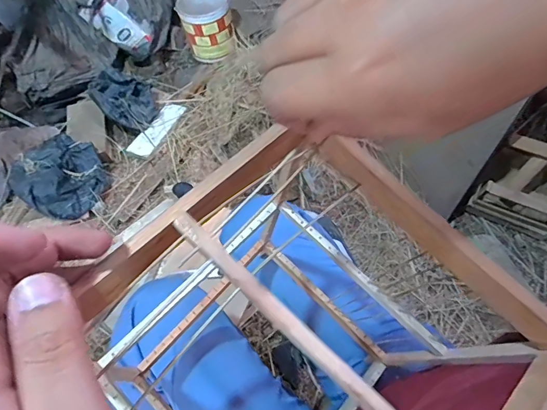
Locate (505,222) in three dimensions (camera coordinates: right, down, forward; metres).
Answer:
(0.632, 0.048, 1.064)

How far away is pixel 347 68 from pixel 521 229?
44.01 inches

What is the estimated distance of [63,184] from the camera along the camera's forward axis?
114.0 cm

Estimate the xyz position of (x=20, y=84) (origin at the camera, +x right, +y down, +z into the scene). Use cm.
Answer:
(-85.3, -40.7, 136.3)

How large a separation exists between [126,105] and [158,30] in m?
0.320

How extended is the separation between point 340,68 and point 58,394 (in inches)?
5.76

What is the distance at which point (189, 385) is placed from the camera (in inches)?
19.69

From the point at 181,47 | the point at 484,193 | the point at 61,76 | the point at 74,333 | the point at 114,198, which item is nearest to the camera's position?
the point at 74,333

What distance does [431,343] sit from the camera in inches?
13.57

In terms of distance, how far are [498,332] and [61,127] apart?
137.2cm

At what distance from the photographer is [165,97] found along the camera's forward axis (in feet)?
4.389

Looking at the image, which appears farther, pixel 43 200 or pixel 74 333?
pixel 43 200

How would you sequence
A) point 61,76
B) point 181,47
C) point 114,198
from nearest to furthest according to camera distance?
point 114,198 → point 61,76 → point 181,47

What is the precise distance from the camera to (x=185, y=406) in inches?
19.52

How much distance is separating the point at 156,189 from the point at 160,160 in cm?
10.0

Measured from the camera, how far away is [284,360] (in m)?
0.930

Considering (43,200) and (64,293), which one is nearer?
(64,293)

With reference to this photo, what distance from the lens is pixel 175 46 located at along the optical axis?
147.4 centimetres

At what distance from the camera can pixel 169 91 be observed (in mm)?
1352

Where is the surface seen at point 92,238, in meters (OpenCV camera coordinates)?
(-0.085, 0.016, 0.189)

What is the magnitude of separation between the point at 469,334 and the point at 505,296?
840mm

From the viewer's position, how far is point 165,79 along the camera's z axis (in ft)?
4.757
